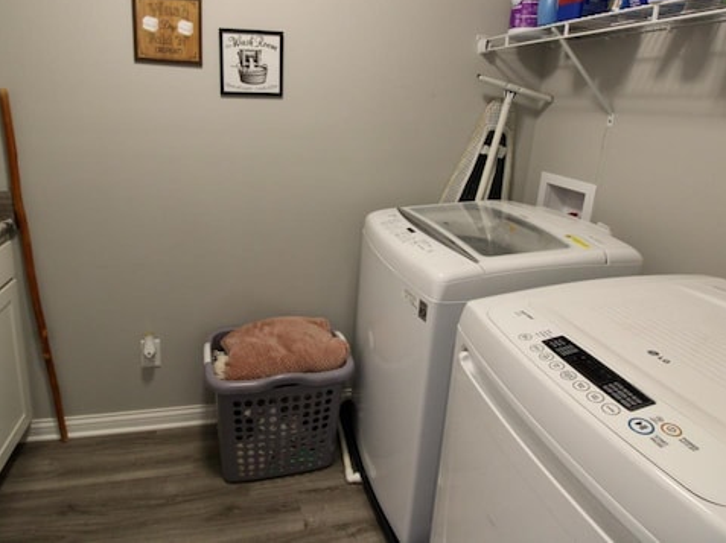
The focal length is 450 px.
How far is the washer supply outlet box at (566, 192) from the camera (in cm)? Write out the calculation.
Edges: (537, 189), (593, 203)
True span ≈ 22.5 cm
Span in the image = sqrt((593 - 537)^2 + (203 - 189)^2) = 58 px
Depth = focal length * true span / span in the image = 450 * 22.5 / 58 = 174.6 cm
